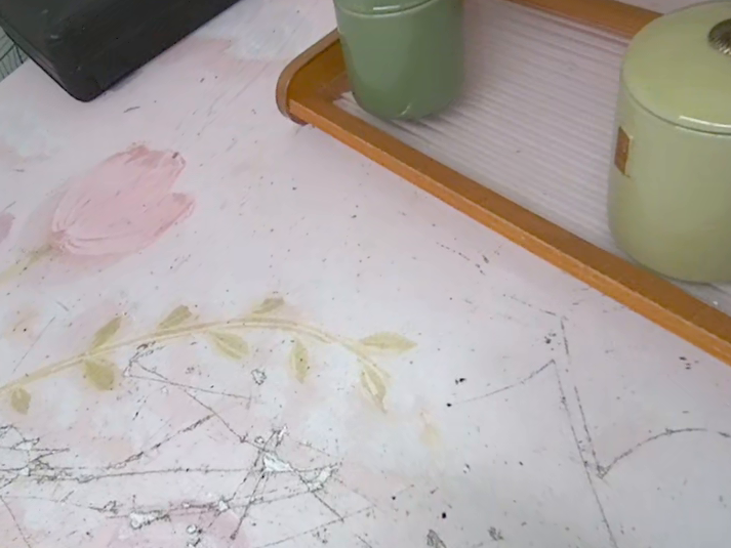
Camera-wise, pixel column 260, row 389 or pixel column 68, row 191, which is closer?
pixel column 260, row 389
Which one is farther, camera-wise: pixel column 540, row 329 or pixel column 730, row 202?
pixel column 540, row 329
Measured from the camera, is pixel column 450, row 540 farther than pixel column 264, row 413? (yes/no)
No.
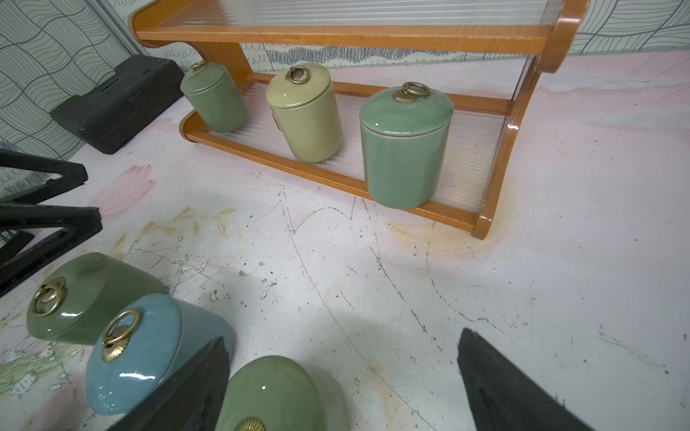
Camera-wise, pixel column 503, row 253 or pixel column 117, row 331, which is closer?
pixel column 117, row 331
Which one is farther, camera-wise: pixel column 73, row 199 or pixel column 556, row 143?
pixel column 73, row 199
Measured from the camera, is pixel column 151, row 323 farther than pixel column 550, row 290? (yes/no)
No.
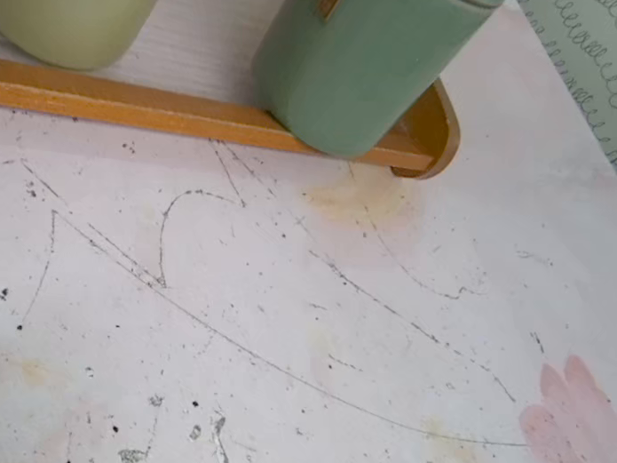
Camera-wise, pixel column 431, row 358 or pixel column 92, row 444, which is closer?
pixel column 92, row 444
Which one is farther, camera-wise: pixel column 340, row 455 or pixel column 374, row 254?
pixel column 374, row 254
Measured from the camera, is pixel column 264, row 439 farther than pixel column 295, row 324? (yes/no)
No.
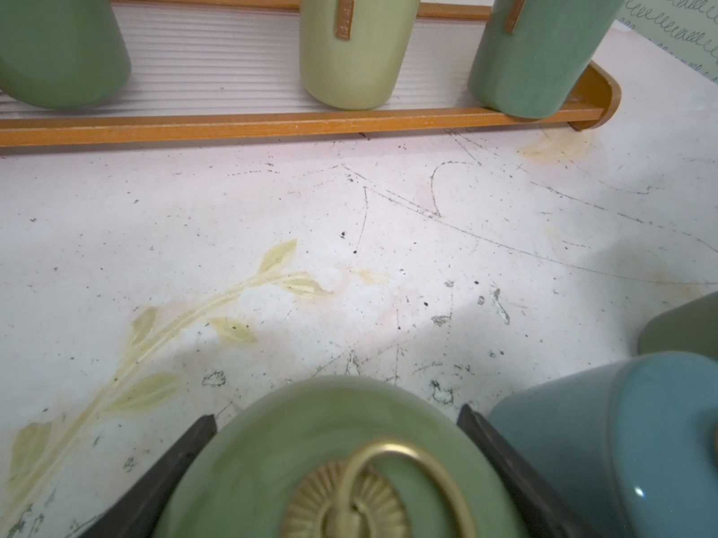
Camera-wise, pixel column 82, row 158 or pixel column 269, row 387, which is closer?
pixel column 269, row 387
Which one is farther, camera-wise: pixel column 94, row 482 or pixel column 200, row 269?
pixel column 200, row 269
Measured from the camera, is pixel column 380, row 340 farther than pixel column 207, row 29? (yes/no)
No.
